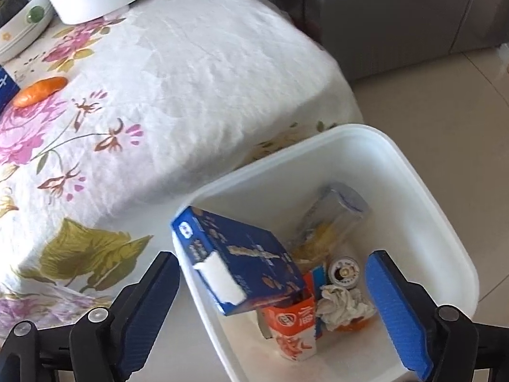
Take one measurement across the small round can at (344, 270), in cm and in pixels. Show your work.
True size ≈ 4.2 cm
Endpoints: (340, 286), (349, 257)
Apparent size = √((349 − 340)² + (286 − 257)²) = 30 px
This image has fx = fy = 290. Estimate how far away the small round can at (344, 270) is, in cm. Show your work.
Distance from the camera = focal length × true size ÷ apparent size = 290 × 4.2 ÷ 30 = 40.6 cm
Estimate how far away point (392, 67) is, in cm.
59.2
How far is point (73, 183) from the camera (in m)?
0.213
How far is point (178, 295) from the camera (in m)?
0.458
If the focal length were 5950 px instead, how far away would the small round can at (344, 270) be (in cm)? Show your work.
Distance from the camera = focal length × true size ÷ apparent size = 5950 × 4.2 ÷ 30 = 833.0 cm
